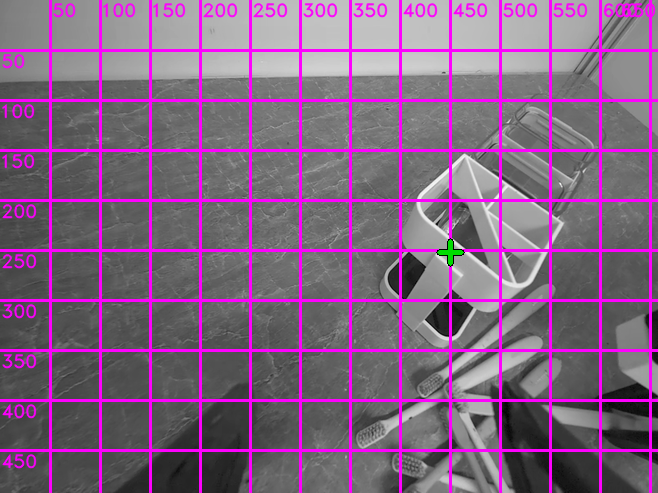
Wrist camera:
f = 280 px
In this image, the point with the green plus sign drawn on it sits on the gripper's right.
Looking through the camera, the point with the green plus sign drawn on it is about 0.168 metres away.
